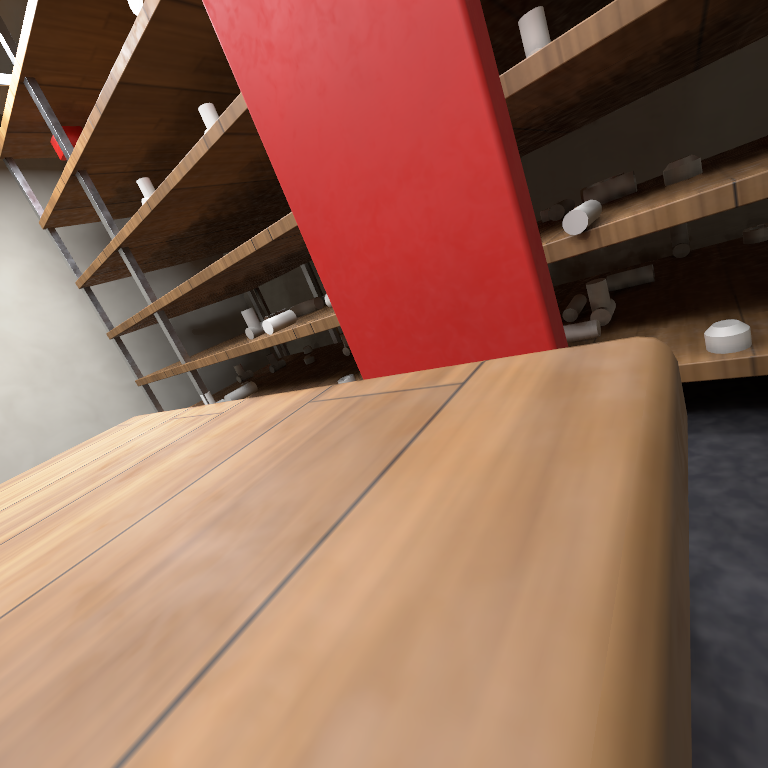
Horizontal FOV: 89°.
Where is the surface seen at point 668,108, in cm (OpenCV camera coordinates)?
(165.5, -160.3, 226.8)

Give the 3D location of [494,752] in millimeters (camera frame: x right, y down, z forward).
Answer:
(18, 60, 63)

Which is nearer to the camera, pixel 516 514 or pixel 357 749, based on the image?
pixel 357 749

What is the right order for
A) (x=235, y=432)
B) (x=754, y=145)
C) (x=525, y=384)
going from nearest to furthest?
(x=525, y=384), (x=235, y=432), (x=754, y=145)

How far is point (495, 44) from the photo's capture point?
1865mm

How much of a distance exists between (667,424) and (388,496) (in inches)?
3.99

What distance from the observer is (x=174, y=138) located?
257.4cm

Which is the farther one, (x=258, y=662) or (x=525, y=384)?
(x=525, y=384)

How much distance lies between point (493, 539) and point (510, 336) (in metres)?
0.603

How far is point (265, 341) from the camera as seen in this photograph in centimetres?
215.5

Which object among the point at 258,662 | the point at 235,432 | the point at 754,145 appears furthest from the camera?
the point at 754,145

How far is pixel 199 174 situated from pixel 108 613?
2.301 meters

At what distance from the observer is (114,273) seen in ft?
10.582

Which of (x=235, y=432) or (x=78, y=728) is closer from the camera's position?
(x=78, y=728)

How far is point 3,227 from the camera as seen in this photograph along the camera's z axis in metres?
3.516

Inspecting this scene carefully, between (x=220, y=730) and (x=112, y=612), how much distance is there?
0.086 m

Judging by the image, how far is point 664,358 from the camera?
17.3 cm

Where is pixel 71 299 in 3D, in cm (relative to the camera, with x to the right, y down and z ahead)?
(-307.4, -83.1, 383.5)

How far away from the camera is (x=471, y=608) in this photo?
8.9 cm

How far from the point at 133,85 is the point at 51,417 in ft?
10.111

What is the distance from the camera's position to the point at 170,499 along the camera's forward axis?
0.227 metres

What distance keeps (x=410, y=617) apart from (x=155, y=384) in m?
4.936

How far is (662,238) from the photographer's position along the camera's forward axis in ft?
8.361
